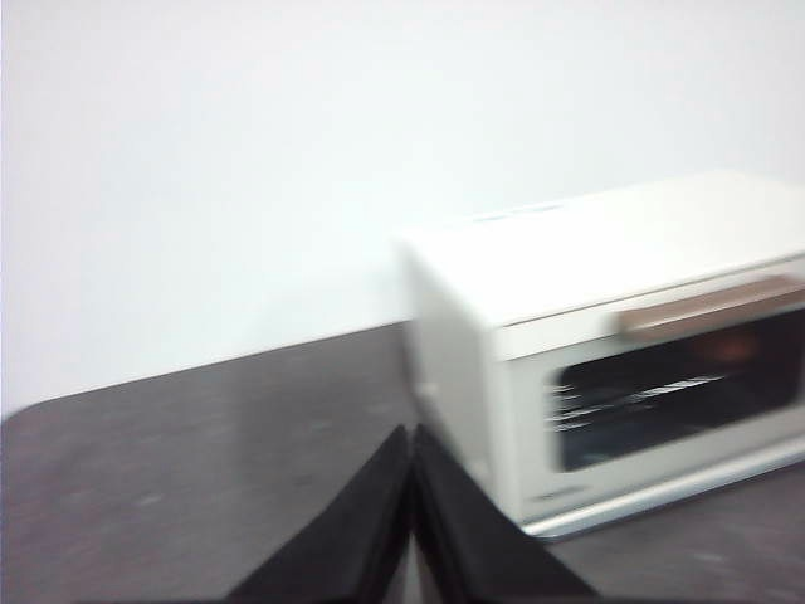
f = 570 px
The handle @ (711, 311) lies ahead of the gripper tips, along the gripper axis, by 22cm.
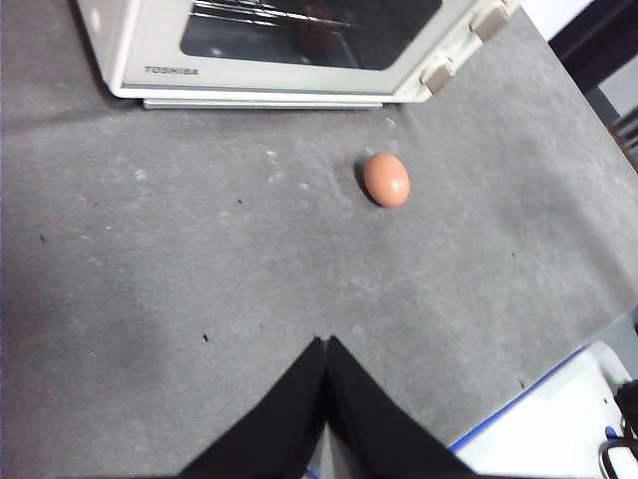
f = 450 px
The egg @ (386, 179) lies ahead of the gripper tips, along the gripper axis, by 34cm.
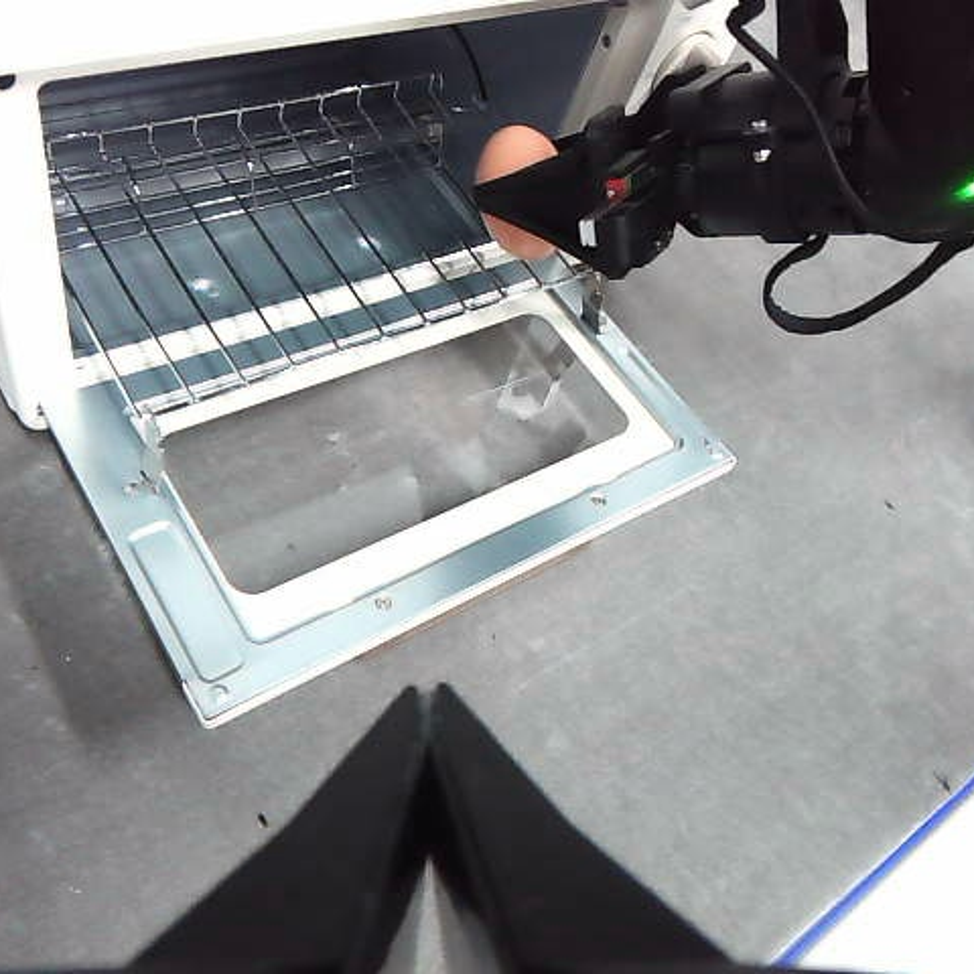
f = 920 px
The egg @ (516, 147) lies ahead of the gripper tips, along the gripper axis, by 34cm.
